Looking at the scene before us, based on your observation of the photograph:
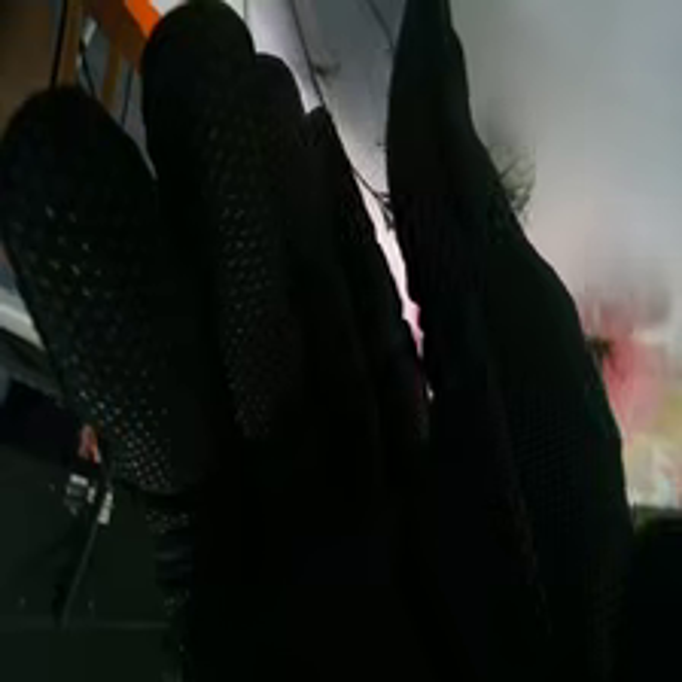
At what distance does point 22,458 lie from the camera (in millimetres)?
536

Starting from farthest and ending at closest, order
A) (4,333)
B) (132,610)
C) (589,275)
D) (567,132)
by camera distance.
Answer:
(132,610)
(4,333)
(589,275)
(567,132)

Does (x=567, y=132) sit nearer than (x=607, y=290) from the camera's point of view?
Yes

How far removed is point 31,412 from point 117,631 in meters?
0.28

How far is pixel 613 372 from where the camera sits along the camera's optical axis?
15.5cm

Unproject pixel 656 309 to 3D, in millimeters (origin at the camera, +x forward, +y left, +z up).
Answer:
(154, -141, 8)

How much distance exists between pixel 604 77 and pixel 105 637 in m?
0.83

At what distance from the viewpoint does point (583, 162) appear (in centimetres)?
12.5

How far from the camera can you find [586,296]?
16.2 cm

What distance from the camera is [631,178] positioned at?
0.400ft

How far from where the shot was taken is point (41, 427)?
564mm

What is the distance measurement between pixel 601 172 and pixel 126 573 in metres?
0.80

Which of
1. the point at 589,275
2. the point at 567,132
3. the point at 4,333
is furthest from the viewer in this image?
the point at 4,333

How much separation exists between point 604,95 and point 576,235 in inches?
1.59

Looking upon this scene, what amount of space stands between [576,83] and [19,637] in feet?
2.63

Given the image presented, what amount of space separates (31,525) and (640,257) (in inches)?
30.18

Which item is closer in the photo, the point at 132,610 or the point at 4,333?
the point at 4,333

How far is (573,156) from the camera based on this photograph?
12.5 centimetres

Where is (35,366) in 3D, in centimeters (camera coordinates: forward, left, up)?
(55.7, 50.5, -2.6)

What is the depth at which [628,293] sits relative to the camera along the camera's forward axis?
15.4 centimetres

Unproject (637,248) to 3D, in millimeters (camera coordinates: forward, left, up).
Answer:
(138, -119, 21)

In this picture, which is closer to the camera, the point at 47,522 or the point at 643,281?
the point at 643,281

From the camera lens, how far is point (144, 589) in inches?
27.16
